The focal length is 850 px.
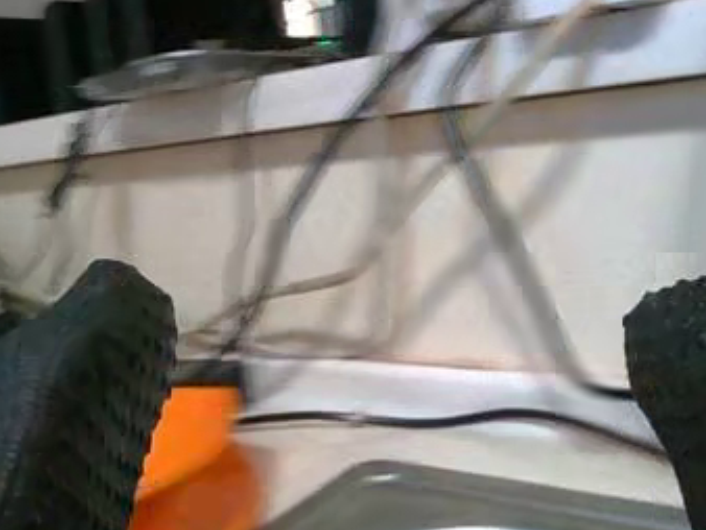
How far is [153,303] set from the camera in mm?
99

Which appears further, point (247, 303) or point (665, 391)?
point (247, 303)

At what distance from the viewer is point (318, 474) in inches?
19.15

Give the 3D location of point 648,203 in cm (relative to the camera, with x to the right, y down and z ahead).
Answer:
(15.6, -3.3, 43.8)

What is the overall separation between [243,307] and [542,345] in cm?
22.0

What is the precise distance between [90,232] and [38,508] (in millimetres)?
696

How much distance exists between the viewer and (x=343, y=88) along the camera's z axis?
50.1cm

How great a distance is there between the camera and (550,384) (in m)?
0.490

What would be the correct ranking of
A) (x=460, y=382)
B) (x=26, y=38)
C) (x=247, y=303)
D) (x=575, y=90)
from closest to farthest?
(x=575, y=90) < (x=460, y=382) < (x=247, y=303) < (x=26, y=38)

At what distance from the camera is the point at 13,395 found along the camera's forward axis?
0.230 feet

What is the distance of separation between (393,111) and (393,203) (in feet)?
0.215

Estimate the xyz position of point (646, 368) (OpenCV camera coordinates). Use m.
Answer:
(0.035, 0.012, 0.100)

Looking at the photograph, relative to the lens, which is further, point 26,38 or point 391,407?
point 26,38

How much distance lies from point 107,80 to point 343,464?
304mm

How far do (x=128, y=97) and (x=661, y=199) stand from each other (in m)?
0.363

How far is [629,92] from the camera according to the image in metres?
0.431

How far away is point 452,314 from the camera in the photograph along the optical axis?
525mm

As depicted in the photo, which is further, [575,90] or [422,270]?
[422,270]

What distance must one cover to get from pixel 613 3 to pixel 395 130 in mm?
168

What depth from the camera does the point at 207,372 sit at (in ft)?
1.941

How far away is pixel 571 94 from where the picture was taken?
0.444 m

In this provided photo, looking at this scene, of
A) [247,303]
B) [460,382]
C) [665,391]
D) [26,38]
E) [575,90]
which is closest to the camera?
[665,391]

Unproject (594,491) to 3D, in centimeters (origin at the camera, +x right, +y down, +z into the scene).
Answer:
(12.2, 11.4, 42.3)
